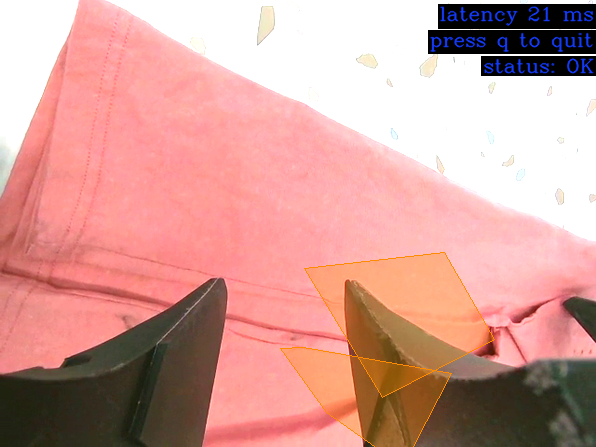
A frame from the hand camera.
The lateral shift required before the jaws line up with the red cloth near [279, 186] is 0.7 centimetres to the left.
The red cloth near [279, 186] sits 24.1 centimetres from the camera.
